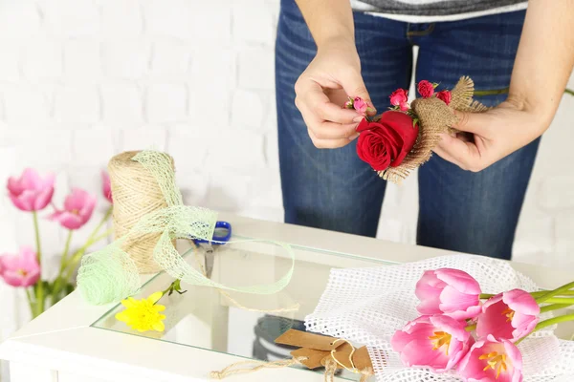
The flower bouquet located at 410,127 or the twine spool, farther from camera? twine spool
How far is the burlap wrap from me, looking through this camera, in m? 1.17
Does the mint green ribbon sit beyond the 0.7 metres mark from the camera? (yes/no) Yes.
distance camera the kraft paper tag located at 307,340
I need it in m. 1.18
